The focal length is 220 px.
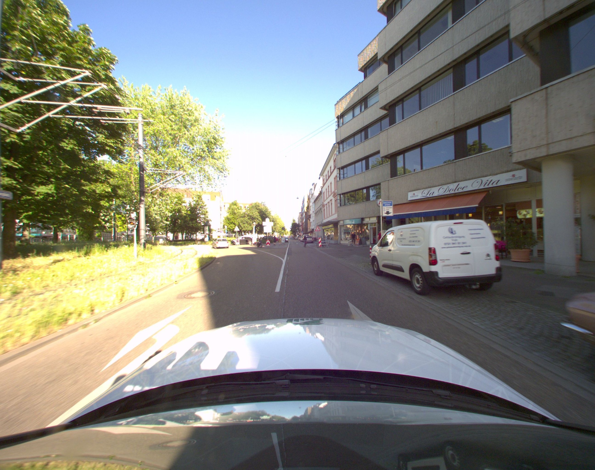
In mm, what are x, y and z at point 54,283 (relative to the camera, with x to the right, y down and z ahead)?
(-8343, 1666, 7509)

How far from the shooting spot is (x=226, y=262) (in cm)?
1373

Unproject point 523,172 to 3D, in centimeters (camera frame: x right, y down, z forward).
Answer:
(1027, -280, 1033)

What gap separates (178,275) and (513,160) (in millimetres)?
12180

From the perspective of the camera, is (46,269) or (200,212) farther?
(200,212)

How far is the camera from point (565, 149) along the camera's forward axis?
6.18m

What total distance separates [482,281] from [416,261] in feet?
5.37

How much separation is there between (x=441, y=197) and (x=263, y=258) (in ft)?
39.7

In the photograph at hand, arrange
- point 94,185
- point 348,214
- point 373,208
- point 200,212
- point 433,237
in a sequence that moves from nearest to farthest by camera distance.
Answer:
point 433,237, point 94,185, point 373,208, point 348,214, point 200,212

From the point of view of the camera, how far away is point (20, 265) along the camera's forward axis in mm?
8132

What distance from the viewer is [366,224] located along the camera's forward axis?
33987mm

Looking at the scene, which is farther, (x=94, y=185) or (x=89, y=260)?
(x=94, y=185)

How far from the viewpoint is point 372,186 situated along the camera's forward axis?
29534 mm

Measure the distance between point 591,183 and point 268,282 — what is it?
13.4 metres

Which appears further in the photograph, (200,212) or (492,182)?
(200,212)

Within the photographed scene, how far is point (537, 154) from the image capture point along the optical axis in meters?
6.66

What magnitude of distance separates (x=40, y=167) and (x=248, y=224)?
40.9 m

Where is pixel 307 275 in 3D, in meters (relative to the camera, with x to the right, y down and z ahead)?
(0.23, 1.55, 8.43)

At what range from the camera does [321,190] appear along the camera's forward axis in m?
60.4

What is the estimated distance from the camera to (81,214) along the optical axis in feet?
46.9

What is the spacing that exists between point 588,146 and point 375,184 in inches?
878

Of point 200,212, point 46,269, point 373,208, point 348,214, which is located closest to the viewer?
point 46,269

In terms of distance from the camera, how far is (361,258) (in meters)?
13.9
